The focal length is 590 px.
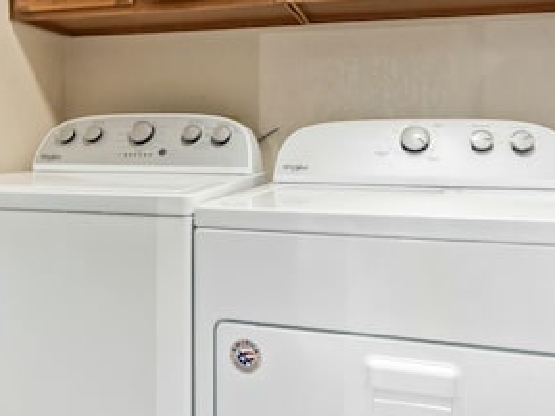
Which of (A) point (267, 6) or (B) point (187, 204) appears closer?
(B) point (187, 204)

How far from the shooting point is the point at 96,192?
3.51 feet

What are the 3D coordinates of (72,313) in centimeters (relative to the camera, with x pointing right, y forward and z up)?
(-37, 108, -19)

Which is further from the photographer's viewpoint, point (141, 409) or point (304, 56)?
point (304, 56)

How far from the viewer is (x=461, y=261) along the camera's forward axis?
94 cm

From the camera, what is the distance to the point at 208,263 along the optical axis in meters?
1.04

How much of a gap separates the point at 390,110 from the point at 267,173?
402 millimetres

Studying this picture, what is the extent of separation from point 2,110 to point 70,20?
12.8 inches

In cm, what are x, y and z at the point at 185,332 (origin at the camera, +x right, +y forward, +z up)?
(-16, 105, -21)

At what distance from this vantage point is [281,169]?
62.4 inches

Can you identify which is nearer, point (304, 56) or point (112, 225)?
point (112, 225)

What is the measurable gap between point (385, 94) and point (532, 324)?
0.93 metres

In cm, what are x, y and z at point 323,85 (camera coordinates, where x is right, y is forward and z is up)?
(14, 175, 37)

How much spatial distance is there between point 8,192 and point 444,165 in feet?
3.26

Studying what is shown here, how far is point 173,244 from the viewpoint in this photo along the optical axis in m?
1.03

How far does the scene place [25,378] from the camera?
3.67 ft

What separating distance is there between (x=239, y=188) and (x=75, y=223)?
426 mm

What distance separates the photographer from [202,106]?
1.82 metres

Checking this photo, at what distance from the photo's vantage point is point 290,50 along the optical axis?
175 centimetres

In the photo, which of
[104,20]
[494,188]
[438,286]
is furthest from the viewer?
[104,20]

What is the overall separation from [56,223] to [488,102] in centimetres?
119

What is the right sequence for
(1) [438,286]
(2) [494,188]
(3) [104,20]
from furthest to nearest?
(3) [104,20] → (2) [494,188] → (1) [438,286]

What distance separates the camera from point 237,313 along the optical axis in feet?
3.39
